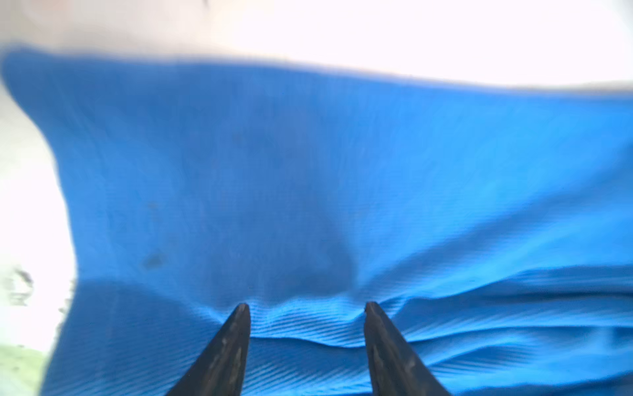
Prompt: Judging from the image, how far is the point at (335, 310) from the point at (456, 48)?
a. 0.08 m
b. 0.12 m
Response: b. 0.12 m

Prompt: How far from the camera would you say the point at (268, 324) is?
a. 0.45 m
b. 0.90 m
c. 0.11 m
d. 0.22 m
Response: c. 0.11 m

Prompt: Guess how far the point at (45, 291) is from the lens.
a. 0.18 m
b. 0.10 m
Response: b. 0.10 m

Prompt: From where this photo was taken, how far away is the point at (456, 48)?
a. 0.05 m
b. 0.09 m
c. 0.16 m
Response: b. 0.09 m

Prompt: Taking depth into account, what's the distance between the point at (268, 324) and the point at (157, 126)?
a. 0.10 m
b. 0.03 m
c. 0.05 m
Response: a. 0.10 m

Prompt: What distance separates the point at (335, 310) from the camera?
a. 0.07 m
b. 0.18 m
c. 0.11 m
d. 0.29 m
Response: c. 0.11 m

